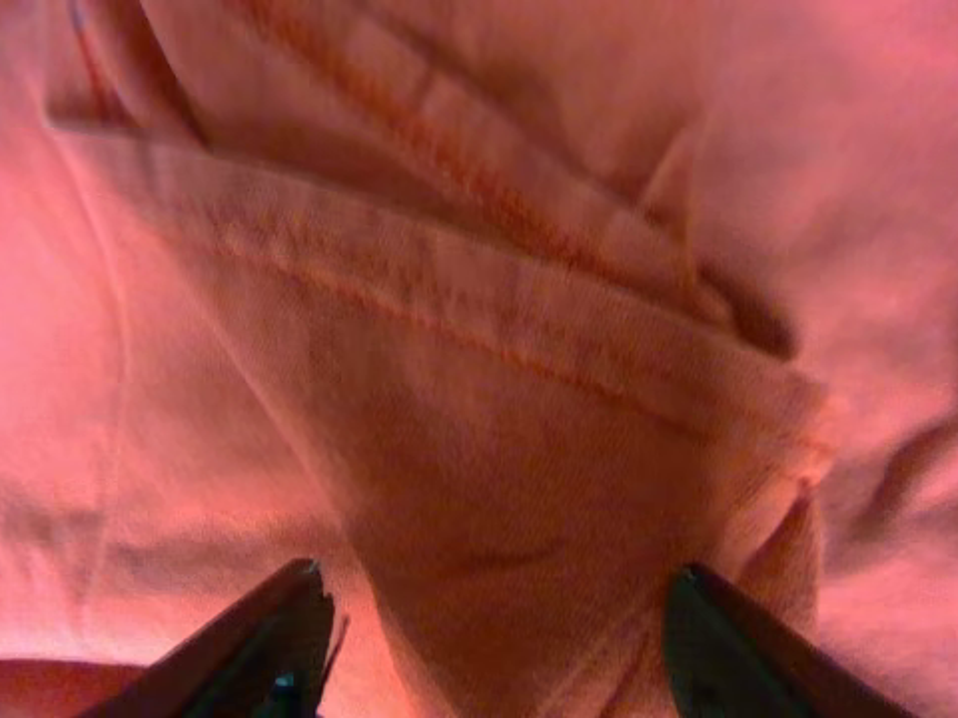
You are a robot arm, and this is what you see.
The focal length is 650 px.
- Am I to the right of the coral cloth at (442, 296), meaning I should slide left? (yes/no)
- Yes
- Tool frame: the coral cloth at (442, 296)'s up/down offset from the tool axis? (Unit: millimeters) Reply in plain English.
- The up/down offset of the coral cloth at (442, 296) from the tool axis, in the end effector's frame, is 30 millimeters up.
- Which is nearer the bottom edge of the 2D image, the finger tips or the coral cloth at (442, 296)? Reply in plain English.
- The finger tips are closer to the bottom edge than the coral cloth at (442, 296).
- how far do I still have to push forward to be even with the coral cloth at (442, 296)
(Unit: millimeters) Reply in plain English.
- Ignoring sideways offset, the coral cloth at (442, 296) is ahead of the fingertips along the gripper's pointing direction by 45 millimeters.
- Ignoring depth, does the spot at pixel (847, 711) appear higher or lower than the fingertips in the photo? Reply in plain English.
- The spot at pixel (847, 711) is lower in the photo.
